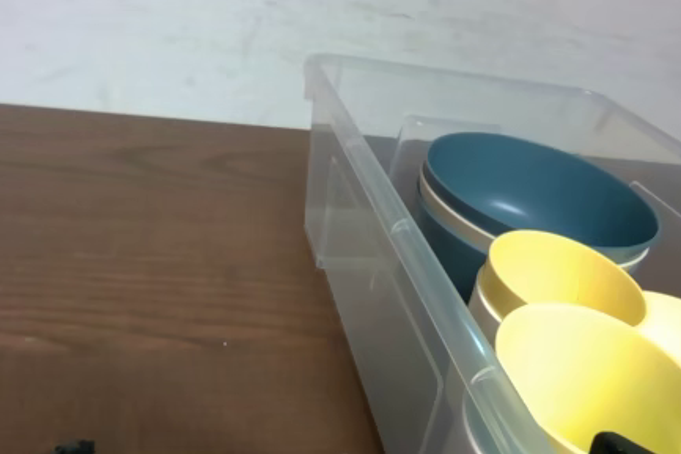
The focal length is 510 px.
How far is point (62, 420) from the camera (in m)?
0.260
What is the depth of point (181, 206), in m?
0.439
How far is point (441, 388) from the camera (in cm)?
19.7
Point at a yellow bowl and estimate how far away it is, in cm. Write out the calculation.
Location: (541, 267)
Endpoints: (482, 271), (632, 280)
Span in pixels = √((632 - 482)² + (280 - 271)²) = 150 px
Real span ≈ 7.6 cm
Depth = focal length × real span / span in pixels = 510 × 7.6 / 150 = 25.8 cm
